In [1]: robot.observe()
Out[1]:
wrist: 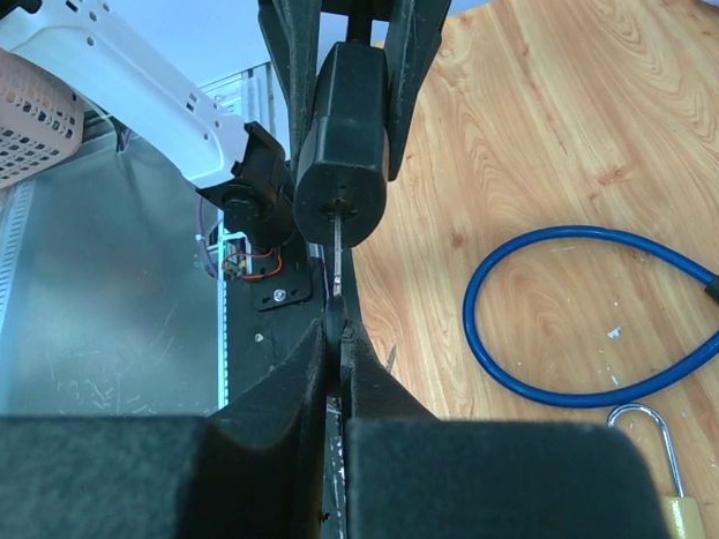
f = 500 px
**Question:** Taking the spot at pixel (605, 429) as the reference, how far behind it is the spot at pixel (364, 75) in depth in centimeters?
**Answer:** 11.8 centimeters.

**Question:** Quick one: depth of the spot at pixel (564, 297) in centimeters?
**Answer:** 46.5 centimeters.

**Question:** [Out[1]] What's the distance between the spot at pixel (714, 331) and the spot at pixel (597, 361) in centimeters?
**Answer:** 9.7 centimeters.

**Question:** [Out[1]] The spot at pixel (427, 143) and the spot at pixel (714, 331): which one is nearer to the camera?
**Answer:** The spot at pixel (714, 331).

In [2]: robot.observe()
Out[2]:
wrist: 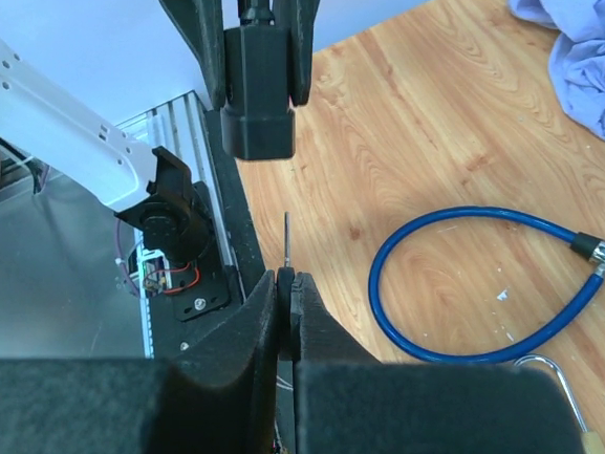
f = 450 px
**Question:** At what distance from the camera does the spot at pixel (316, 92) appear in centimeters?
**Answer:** 67.8 centimeters.

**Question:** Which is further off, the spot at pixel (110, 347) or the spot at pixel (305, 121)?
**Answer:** The spot at pixel (305, 121).

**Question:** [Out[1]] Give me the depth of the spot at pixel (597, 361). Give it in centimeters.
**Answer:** 43.2 centimeters.

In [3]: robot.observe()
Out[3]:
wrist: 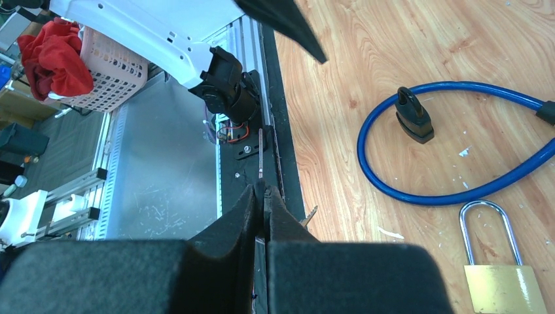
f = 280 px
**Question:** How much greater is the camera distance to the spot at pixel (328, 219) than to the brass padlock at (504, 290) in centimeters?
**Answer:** 13.3 centimeters.

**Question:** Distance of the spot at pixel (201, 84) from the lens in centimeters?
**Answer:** 43.2 centimeters.

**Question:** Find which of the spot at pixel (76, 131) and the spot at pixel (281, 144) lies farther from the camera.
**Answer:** The spot at pixel (76, 131).

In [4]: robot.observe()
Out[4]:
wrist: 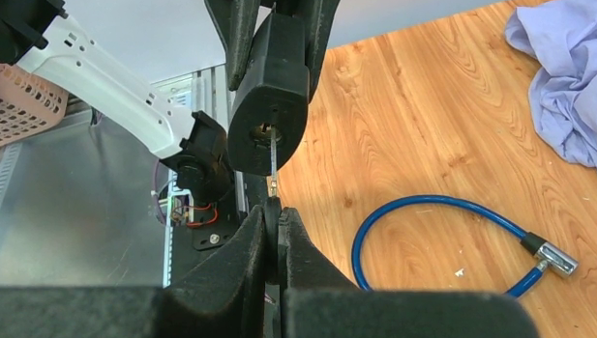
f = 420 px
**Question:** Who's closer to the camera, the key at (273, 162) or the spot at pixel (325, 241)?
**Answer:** The key at (273, 162).

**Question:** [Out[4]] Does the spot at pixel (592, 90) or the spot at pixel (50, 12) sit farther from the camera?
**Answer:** The spot at pixel (592, 90).

